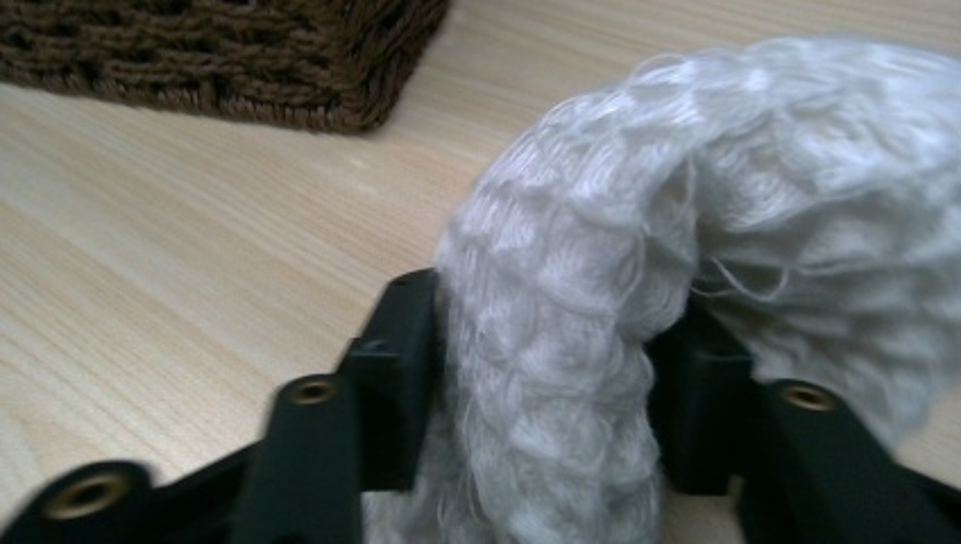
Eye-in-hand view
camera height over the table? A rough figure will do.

It's 11 cm up.

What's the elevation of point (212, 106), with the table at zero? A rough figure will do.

Its height is 0 cm.

